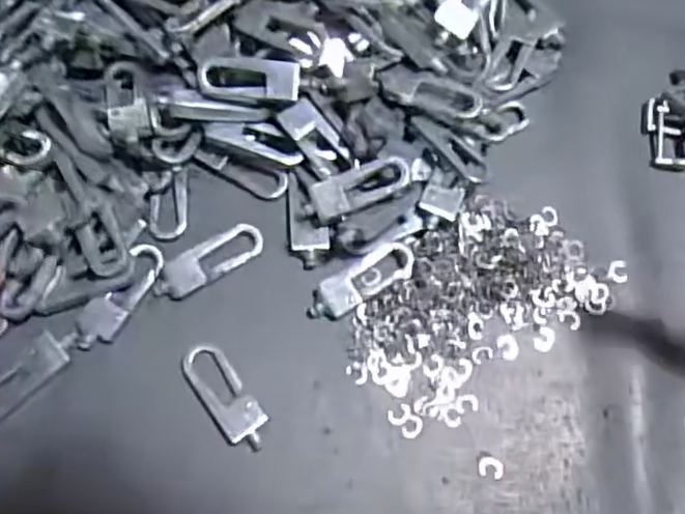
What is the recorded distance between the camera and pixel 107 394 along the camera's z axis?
0.242 metres

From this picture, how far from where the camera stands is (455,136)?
0.260 m

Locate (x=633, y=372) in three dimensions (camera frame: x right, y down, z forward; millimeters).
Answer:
(110, 43, 241)

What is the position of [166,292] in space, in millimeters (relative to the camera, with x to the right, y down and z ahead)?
(-66, 13, 251)

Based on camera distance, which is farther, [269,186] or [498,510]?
[269,186]

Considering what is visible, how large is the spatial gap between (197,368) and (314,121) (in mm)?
104

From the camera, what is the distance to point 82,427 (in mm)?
238

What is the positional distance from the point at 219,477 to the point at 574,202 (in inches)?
6.80

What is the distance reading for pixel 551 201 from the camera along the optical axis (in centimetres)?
26.4

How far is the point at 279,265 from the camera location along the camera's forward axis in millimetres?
257

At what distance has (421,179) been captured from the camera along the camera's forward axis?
0.857ft

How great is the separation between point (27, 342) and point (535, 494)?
19.1cm

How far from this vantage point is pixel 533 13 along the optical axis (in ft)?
0.929

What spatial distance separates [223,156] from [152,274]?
0.179 ft

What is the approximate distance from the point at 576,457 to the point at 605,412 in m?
0.020

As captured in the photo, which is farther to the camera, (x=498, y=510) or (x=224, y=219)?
(x=224, y=219)

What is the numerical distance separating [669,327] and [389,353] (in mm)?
107

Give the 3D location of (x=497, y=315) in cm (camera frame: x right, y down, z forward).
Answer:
(5.9, 2.2, 24.8)

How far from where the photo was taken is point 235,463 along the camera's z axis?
233mm

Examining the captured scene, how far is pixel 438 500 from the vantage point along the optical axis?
23.0 centimetres
